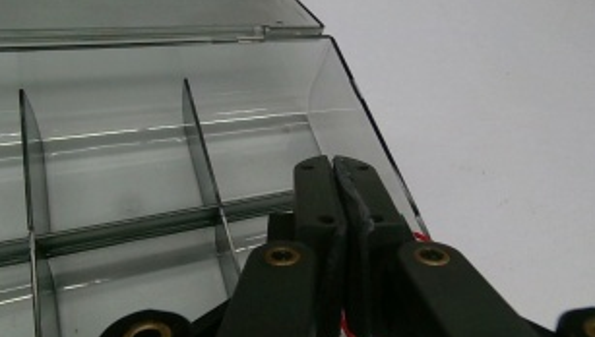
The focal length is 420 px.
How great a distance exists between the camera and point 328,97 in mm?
189

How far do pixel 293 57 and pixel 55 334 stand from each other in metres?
0.137

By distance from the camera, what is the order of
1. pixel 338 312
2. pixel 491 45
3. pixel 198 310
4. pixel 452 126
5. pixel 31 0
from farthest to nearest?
pixel 491 45 > pixel 452 126 > pixel 31 0 > pixel 198 310 > pixel 338 312

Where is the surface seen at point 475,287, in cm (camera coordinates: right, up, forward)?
(2.8, -1.9, 6.6)

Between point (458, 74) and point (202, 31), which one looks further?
point (458, 74)

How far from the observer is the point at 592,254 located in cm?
21.3

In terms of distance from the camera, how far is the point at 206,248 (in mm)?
162

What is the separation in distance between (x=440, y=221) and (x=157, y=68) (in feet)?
0.469

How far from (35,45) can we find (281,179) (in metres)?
0.104

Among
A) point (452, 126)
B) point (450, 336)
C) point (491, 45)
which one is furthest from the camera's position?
point (491, 45)

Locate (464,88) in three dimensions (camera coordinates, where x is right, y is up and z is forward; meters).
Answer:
(0.100, 0.048, 0.254)

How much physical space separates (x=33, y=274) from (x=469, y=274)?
117 millimetres

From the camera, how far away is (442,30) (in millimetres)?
280

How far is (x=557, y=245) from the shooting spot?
210 mm

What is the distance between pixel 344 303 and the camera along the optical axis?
3.41 inches

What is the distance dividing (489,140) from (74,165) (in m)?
0.209

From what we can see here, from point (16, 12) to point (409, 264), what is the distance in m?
0.166

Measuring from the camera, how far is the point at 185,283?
15.4 centimetres

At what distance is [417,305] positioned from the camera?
6.5cm

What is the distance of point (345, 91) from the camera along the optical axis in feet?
0.567

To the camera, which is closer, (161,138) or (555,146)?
(161,138)

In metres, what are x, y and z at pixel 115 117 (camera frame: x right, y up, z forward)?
(-0.077, 0.022, 0.181)

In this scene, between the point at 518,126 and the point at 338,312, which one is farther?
the point at 518,126
